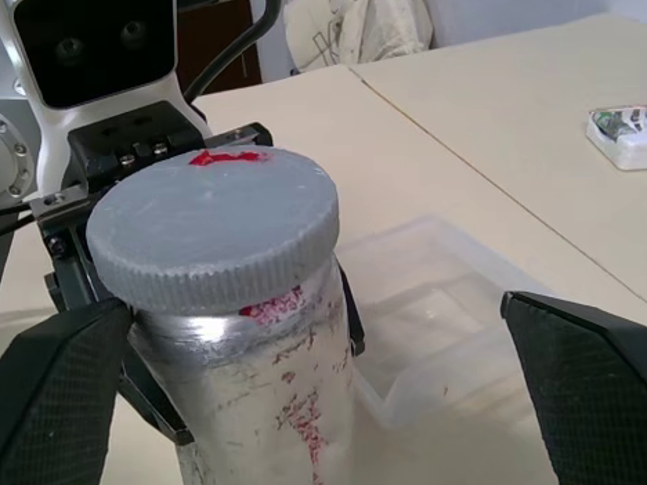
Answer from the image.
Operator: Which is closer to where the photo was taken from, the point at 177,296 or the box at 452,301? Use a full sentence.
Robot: In the depth comparison of the point at 177,296 and the box at 452,301, the closer one is the point at 177,296.
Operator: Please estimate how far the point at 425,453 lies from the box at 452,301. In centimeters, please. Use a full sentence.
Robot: As the crow flies, the point at 425,453 to the box at 452,301 is 10.4 cm.
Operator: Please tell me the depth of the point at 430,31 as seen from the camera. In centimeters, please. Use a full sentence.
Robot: In this image, the depth of the point at 430,31 is roughly 114.8 cm.
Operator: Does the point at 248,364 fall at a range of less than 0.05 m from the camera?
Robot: No.
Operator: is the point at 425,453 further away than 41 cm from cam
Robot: No.
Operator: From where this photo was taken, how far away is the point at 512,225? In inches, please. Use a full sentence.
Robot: Looking through the camera, the point at 512,225 is about 15.4 in away.
